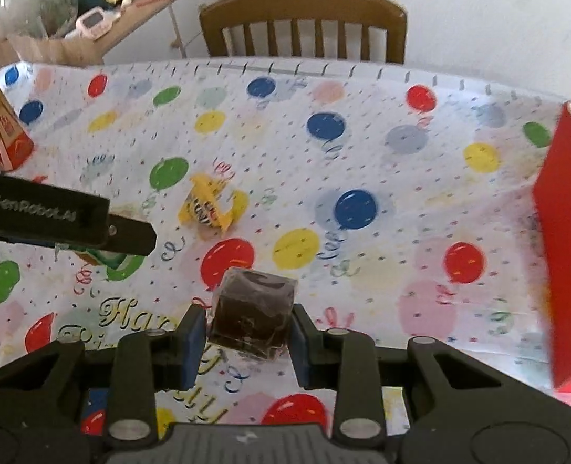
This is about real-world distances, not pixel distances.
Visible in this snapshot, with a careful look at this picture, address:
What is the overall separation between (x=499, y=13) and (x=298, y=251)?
103.5 cm

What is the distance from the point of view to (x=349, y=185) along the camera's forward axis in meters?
0.366

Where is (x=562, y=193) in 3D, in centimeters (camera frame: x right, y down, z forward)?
(22.8, -2.9, 26.1)

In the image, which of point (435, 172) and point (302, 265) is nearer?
point (302, 265)

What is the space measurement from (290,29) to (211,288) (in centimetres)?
69.8

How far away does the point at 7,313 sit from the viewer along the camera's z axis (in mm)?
305

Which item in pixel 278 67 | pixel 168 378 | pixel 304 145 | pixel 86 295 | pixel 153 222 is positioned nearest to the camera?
pixel 168 378

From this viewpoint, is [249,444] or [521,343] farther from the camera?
[521,343]

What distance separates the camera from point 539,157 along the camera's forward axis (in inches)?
14.28

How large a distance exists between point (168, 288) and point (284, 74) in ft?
1.122

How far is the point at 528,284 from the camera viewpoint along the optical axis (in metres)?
0.274

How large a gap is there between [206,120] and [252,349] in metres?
0.388

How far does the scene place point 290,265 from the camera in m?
0.315

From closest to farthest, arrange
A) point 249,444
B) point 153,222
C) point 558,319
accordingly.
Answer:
1. point 249,444
2. point 558,319
3. point 153,222

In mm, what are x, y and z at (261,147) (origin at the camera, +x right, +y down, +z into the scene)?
(-25, -90, 416)

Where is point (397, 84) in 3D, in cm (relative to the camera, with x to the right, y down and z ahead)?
(14.6, -18.6, 46.5)

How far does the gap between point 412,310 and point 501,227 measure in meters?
0.122

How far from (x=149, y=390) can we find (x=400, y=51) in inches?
31.06

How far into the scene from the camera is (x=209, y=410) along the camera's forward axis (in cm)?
24.5

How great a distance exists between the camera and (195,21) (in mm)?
937

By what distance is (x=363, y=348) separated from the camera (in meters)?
0.089

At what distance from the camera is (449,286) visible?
11.21 inches
